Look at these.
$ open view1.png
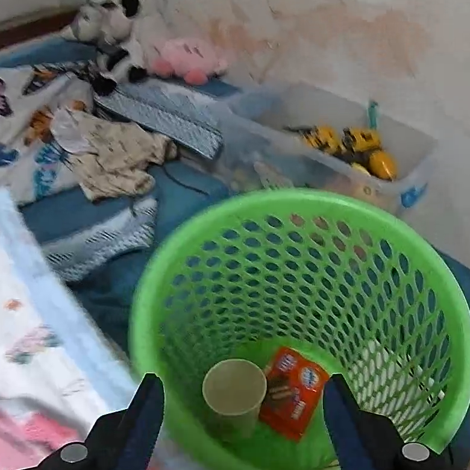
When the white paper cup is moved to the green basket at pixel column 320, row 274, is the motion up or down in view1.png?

Up.

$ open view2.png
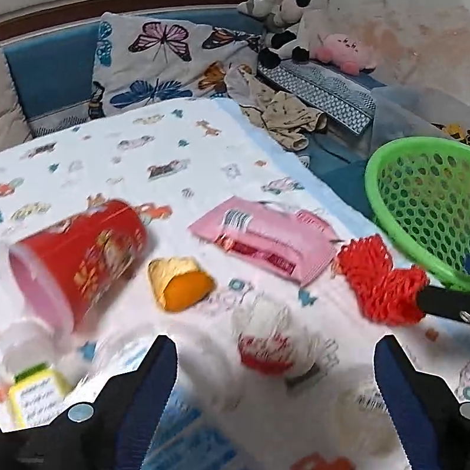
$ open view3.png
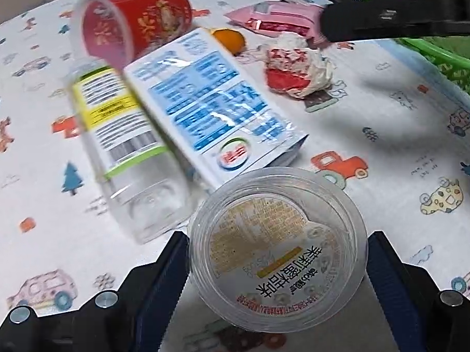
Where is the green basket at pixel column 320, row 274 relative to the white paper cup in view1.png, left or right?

Right.

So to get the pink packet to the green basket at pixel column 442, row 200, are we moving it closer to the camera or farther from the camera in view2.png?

Farther.

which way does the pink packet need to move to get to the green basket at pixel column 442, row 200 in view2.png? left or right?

Right.

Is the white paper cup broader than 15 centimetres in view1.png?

No.

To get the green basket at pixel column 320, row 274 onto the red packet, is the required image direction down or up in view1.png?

Down.

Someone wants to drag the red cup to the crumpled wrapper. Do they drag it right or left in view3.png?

Right.

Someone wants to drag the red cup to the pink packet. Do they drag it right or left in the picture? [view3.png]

Right.

